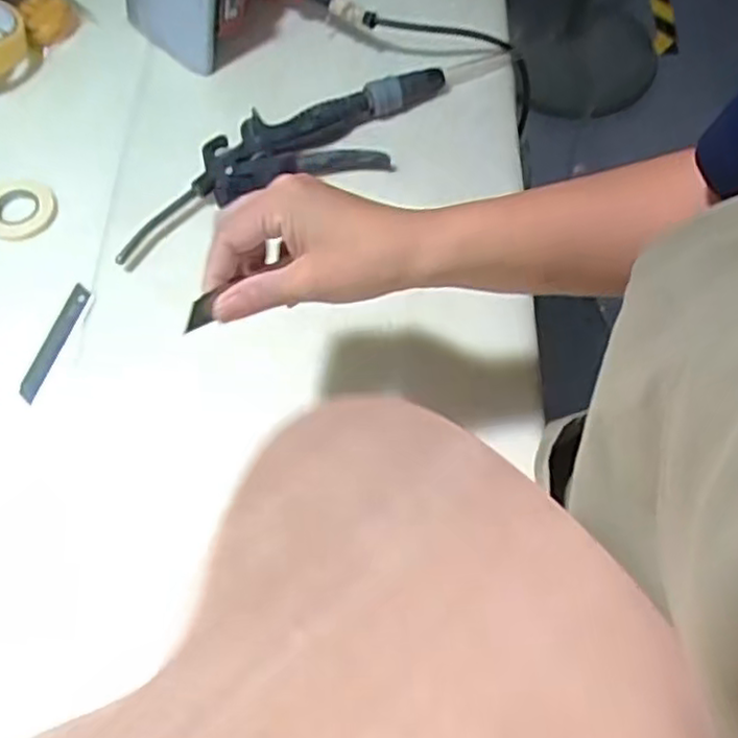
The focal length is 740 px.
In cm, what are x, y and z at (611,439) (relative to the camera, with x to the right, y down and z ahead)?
(9.3, 2.7, 28.4)

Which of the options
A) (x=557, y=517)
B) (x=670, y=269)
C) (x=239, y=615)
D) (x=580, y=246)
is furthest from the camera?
(x=580, y=246)

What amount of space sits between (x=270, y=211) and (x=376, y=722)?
0.768ft

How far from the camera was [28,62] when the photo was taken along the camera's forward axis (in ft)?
2.095

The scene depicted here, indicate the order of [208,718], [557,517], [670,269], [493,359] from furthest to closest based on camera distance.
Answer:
1. [493,359]
2. [557,517]
3. [670,269]
4. [208,718]

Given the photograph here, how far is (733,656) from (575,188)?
0.816 ft

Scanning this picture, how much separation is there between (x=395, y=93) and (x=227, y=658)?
509 mm

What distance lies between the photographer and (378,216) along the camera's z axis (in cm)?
36.5

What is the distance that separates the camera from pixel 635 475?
272 millimetres

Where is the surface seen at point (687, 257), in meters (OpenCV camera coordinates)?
(0.108, -0.038, 0.251)

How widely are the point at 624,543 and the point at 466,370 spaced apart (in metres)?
0.240

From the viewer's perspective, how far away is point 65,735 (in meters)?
0.183

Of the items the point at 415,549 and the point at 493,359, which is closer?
the point at 415,549

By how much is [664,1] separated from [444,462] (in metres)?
1.582

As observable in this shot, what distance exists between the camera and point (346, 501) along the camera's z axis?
26.5cm

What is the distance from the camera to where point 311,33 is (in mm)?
661

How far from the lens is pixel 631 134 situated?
1538mm

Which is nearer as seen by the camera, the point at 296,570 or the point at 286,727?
the point at 286,727

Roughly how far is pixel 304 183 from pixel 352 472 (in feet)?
0.512

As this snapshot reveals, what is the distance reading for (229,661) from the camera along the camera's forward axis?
210 mm

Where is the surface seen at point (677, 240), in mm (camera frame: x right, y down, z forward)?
(110, -46, 263)

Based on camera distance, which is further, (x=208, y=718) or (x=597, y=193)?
(x=597, y=193)

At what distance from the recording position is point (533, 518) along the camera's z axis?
29.1 cm
